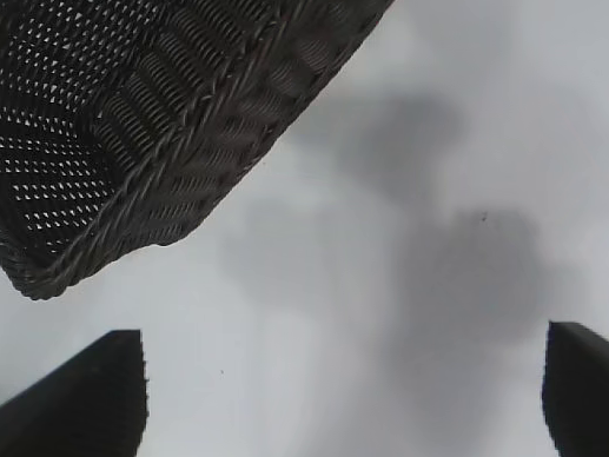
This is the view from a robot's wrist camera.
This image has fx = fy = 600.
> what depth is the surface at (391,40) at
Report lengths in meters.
The surface at (391,40) sits about 0.321 meters away.
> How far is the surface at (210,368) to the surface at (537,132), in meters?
Roughly 0.210 meters.
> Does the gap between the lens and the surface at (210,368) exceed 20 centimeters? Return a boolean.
true
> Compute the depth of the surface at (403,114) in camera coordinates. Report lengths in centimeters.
31.0 centimeters or so.
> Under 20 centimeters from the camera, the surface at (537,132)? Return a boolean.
false
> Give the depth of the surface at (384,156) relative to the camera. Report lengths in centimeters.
Depth: 31.1 centimeters.
